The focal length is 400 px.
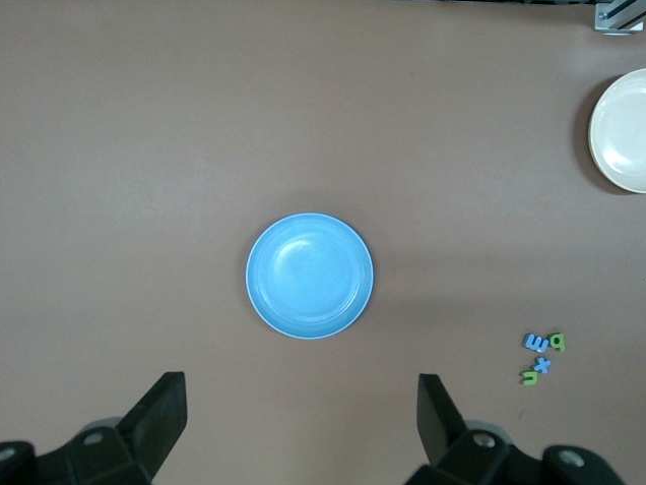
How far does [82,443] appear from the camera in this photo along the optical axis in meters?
0.102

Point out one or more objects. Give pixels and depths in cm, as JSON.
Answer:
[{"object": "blue plate", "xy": [309, 275], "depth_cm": 63.8}]

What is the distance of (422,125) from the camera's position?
2.104ft

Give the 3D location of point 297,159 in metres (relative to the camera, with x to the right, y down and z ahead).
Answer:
(-0.041, -0.134, 0.635)

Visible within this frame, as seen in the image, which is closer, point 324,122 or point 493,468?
point 493,468

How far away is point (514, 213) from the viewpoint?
2.149 feet

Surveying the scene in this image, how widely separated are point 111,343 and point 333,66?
1.881ft

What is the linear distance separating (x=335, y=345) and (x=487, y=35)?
0.566 meters

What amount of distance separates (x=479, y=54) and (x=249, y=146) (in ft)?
1.330

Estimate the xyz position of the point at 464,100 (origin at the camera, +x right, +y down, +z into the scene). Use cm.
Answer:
(23.2, -23.3, 64.3)

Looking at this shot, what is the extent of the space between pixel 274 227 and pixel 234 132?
0.542ft

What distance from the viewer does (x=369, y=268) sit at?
0.622 metres

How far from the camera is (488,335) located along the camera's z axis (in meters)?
0.663

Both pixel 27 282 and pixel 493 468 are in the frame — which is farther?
pixel 27 282

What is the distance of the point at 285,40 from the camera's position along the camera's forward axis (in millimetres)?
626

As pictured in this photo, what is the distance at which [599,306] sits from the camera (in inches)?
26.37

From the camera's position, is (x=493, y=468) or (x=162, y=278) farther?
(x=162, y=278)

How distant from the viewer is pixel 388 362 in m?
0.657
